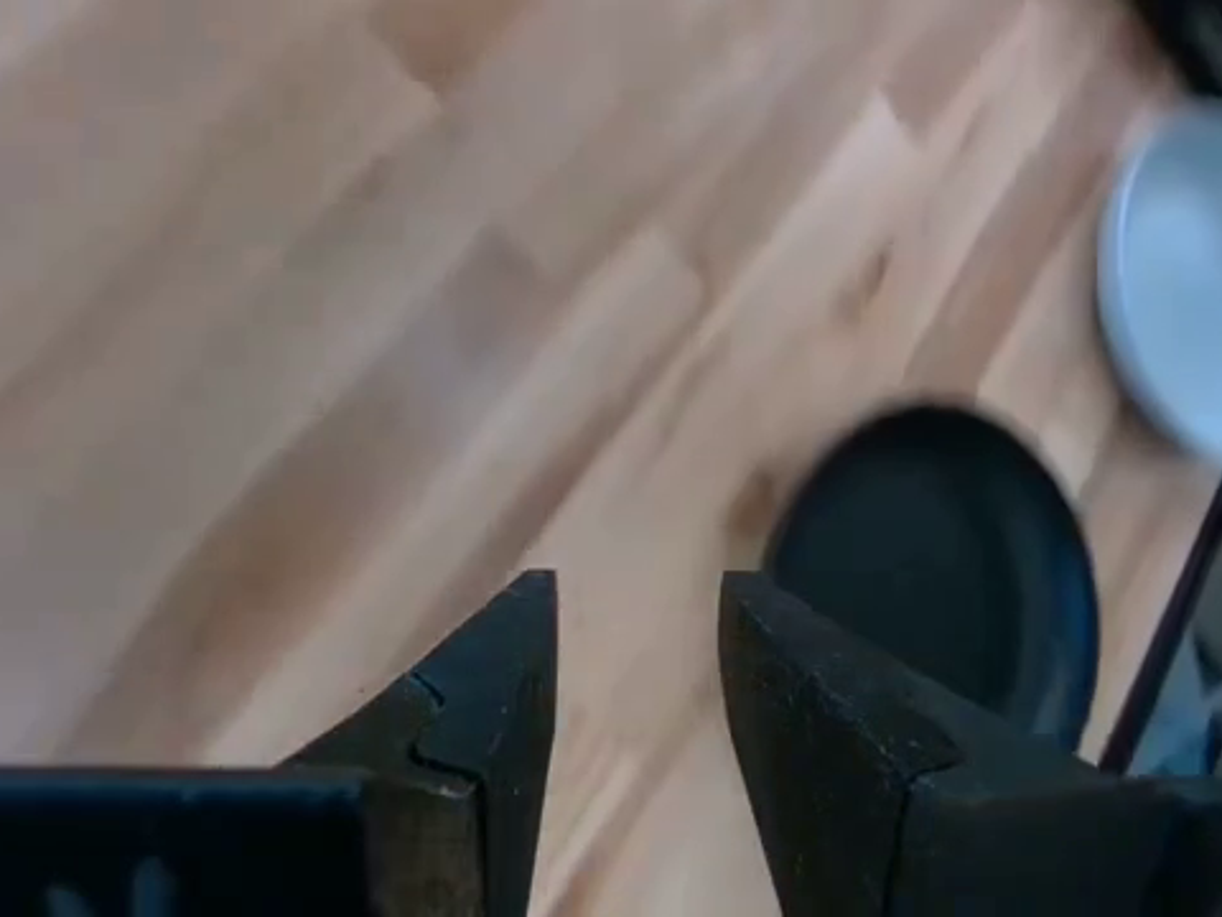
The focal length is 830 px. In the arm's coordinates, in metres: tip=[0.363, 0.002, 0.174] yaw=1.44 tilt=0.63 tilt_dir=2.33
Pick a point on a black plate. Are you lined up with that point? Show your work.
Black plate: pixel (927, 548)
Spot straight below the gripper: (376, 584)
Gap right in the picture: about 0.248 m
Gap up in the picture: about 0.014 m
Picture right, in the arm's axes = (cos(yaw), sin(yaw)) = (cos(1.44), sin(1.44)) = (0.130, 0.991)
Picture up, in the arm's axes = (-sin(yaw), cos(yaw)) = (-0.991, 0.130)
Move = gap right * picture right + gap up * picture up = 0.248 * (0.130, 0.991) + 0.014 * (-0.991, 0.130) = (0.018, 0.248) m
New position = tip + move = (0.363, 0.002) + (0.018, 0.248) = (0.381, 0.250) m
Distance to move = sqrt(0.018^2 + 0.248^2) = 0.249 m
Lined up (within 0.02 m)? 0.249 >= 0.02, so no
